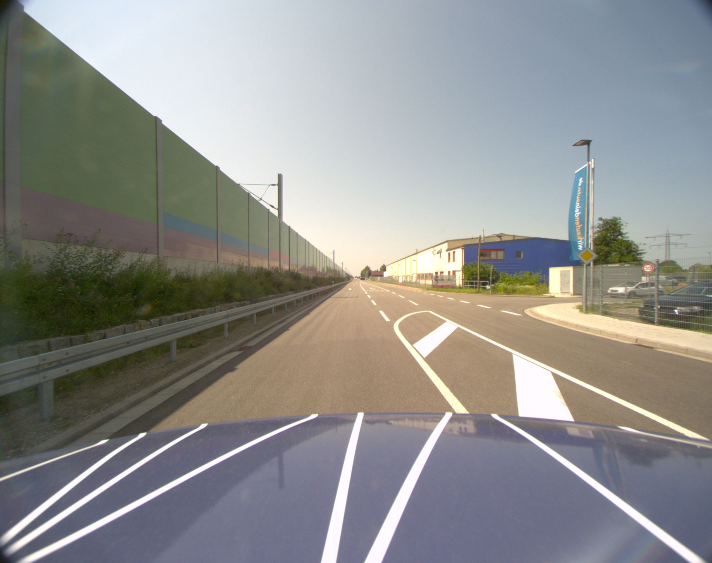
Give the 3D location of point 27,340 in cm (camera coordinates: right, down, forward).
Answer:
(-535, 97, 436)

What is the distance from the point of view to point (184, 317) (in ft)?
25.9

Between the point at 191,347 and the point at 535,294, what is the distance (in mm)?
30275

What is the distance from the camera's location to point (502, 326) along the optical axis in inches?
371

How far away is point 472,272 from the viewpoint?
35288 millimetres

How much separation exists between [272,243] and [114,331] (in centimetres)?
1570

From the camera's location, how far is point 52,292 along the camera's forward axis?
16.2ft

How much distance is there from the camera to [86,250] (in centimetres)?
545

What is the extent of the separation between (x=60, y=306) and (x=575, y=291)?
1329 inches

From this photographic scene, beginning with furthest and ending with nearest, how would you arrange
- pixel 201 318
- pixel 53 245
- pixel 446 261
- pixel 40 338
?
pixel 446 261 > pixel 201 318 > pixel 53 245 > pixel 40 338

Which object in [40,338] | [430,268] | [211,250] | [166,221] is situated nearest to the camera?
[40,338]

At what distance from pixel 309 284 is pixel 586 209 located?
24.9m

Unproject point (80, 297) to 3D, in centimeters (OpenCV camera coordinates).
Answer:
(-549, 32, 531)

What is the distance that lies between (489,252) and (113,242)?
44627mm

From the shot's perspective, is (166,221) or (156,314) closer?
(156,314)

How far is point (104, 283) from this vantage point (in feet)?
19.8

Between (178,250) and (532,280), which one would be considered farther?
(532,280)

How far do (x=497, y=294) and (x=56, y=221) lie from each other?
3060 cm

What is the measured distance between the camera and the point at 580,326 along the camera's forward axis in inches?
346

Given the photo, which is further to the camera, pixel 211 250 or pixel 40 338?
pixel 211 250

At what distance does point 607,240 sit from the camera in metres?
33.5

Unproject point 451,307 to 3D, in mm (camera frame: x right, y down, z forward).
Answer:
(5751, 1556, 15568)

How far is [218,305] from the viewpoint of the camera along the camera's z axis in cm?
1002
